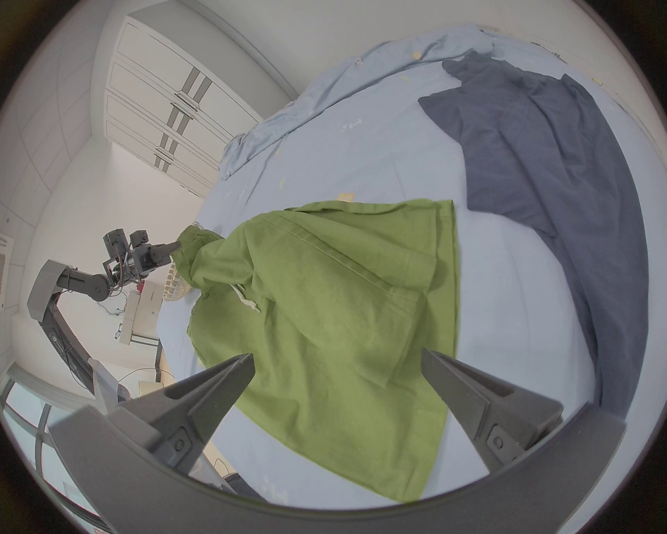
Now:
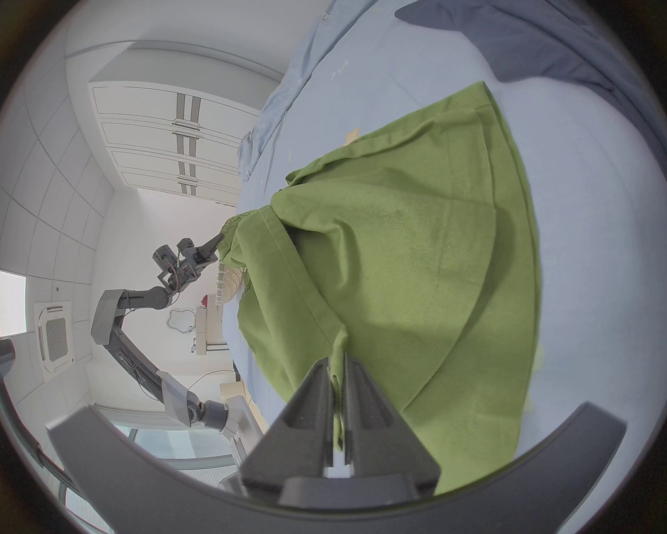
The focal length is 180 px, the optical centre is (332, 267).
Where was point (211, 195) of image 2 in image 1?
[180, 178]
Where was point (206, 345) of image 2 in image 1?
[132, 335]
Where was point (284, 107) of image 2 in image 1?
[287, 128]
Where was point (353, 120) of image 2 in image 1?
[350, 185]
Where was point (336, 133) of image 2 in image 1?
[332, 187]
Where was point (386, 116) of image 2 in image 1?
[378, 197]
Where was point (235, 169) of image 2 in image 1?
[215, 162]
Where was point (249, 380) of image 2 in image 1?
hidden
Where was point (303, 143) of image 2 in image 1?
[298, 178]
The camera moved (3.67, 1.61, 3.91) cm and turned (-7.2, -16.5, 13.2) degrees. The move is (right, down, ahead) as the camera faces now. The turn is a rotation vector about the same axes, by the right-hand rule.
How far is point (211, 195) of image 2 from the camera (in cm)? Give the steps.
In image 1: (180, 178)
Lens distortion: too large to triangulate
Depth ~ 189.8 cm
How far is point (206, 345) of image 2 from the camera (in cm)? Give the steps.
In image 1: (132, 335)
Lens distortion: too large to triangulate
Depth ~ 260.0 cm
